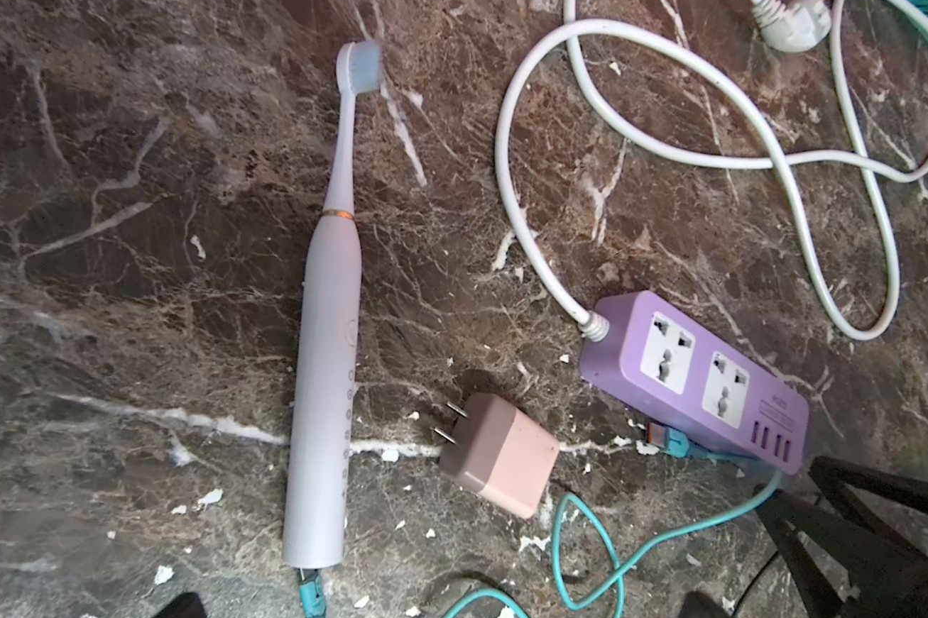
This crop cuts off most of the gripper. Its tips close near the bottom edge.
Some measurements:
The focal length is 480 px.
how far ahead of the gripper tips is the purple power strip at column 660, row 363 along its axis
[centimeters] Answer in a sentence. The approach-axis offset between the TCP and the purple power strip at column 660, row 363 is 16.4 centimeters.
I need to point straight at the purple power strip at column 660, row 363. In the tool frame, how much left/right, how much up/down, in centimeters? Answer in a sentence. The in-plane displacement from the gripper axis to the purple power strip at column 660, row 363 amounts to 12.1 centimeters to the right and 3.6 centimeters down.
